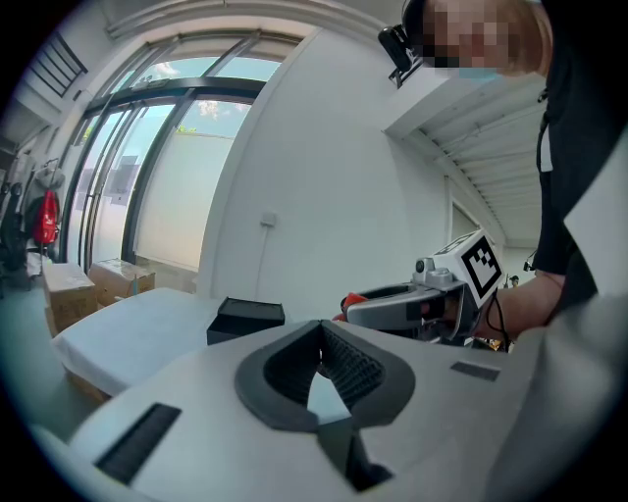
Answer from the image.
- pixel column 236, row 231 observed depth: 0.857 m
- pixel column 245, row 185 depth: 0.863 m
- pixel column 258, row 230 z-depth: 0.895 m
